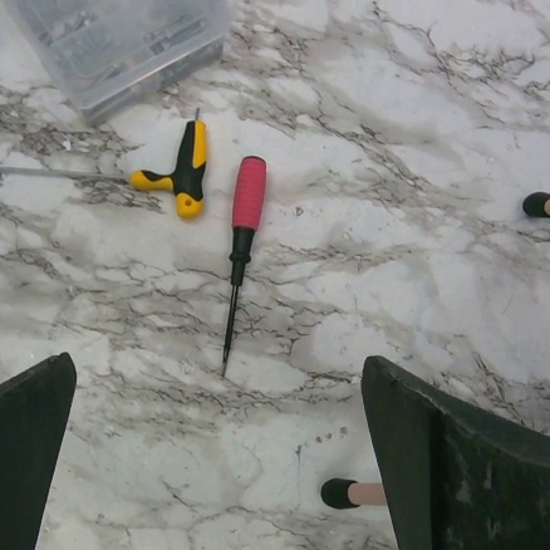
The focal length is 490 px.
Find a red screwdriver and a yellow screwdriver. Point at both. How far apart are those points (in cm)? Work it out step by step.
Red screwdriver: pixel (251, 181), depth ≈ 36.0 cm
Yellow screwdriver: pixel (185, 182), depth ≈ 36.2 cm
Offset in the image plane ≈ 4.9 cm
Depth offset = 36.2 - 36.0 = 0.2 cm
Straight-line distance = √(offset in the image plane² + depth offset²) = √(4.9² + 0.2²) = 4.9 cm
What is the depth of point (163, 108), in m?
0.39
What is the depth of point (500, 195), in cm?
39.5
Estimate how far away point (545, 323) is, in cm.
37.7
